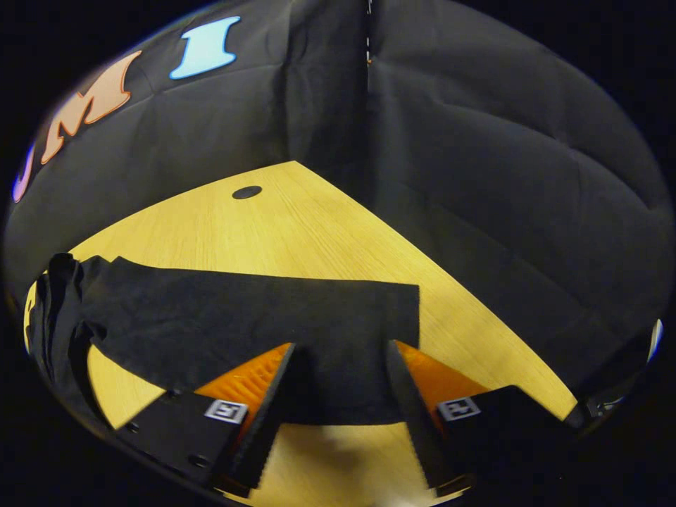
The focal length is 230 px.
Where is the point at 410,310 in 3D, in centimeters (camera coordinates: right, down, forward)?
(5.4, 4.7, 16.2)

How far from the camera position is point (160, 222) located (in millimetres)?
315

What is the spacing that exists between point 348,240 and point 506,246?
496 millimetres

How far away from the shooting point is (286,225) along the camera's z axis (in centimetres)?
27.1

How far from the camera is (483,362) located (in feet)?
0.384

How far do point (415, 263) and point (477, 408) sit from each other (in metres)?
0.161

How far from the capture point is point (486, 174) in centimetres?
45.6

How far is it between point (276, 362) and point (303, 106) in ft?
2.021

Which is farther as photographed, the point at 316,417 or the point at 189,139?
the point at 189,139

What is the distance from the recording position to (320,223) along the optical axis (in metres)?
0.271

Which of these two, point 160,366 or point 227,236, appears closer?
point 160,366

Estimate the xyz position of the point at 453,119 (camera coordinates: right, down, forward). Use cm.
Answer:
(28.9, -39.4, 44.1)

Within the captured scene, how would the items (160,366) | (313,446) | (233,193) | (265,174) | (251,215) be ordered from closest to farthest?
(313,446) → (160,366) → (251,215) → (233,193) → (265,174)

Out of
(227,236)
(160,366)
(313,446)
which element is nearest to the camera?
(313,446)

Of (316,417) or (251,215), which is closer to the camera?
(316,417)

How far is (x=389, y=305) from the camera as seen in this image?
0.550 ft

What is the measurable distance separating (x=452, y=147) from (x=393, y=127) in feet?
0.636

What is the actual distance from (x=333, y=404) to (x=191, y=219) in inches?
13.49

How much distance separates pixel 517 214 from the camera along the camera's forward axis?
1.410 feet

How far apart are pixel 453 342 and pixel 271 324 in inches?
5.14

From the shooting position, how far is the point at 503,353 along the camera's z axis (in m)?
0.120

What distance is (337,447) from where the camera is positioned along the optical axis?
0.276 feet

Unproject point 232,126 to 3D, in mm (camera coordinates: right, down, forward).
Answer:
(-238, -342, 423)
